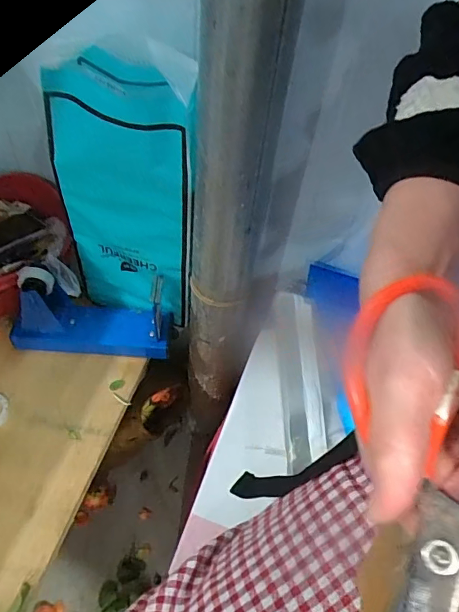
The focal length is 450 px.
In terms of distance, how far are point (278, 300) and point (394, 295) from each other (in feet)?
1.164

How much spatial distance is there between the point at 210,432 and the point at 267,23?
2.313ft

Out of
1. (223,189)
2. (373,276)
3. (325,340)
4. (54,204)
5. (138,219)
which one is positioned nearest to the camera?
(373,276)

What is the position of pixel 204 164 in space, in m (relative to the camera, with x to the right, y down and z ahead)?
(-0.023, -0.128, 0.408)

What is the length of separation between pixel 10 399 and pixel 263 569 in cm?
38.0

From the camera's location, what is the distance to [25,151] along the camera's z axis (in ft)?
2.000

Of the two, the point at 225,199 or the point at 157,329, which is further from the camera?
the point at 157,329

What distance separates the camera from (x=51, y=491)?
1.625 ft

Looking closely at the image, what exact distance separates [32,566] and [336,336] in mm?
410

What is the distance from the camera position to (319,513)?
314 mm

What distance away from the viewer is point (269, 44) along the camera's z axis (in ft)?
1.041

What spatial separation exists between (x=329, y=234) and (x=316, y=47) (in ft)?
0.699

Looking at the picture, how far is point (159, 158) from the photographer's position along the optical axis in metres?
0.428

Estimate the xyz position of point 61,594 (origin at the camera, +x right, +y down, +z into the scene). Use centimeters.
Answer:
(-25.9, 44.7, 69.7)

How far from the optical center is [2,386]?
1.805 ft

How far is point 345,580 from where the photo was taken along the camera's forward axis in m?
0.285

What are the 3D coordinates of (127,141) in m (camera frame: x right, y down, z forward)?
(-0.092, -0.148, 0.407)

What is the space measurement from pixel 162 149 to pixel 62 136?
10.1cm

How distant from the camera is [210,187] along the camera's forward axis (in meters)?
0.421

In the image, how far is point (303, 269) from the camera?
59.7 cm

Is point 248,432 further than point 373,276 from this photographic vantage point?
Yes

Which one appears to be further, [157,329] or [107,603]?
[107,603]

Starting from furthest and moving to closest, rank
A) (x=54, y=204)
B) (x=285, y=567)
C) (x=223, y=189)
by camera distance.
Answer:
1. (x=54, y=204)
2. (x=223, y=189)
3. (x=285, y=567)
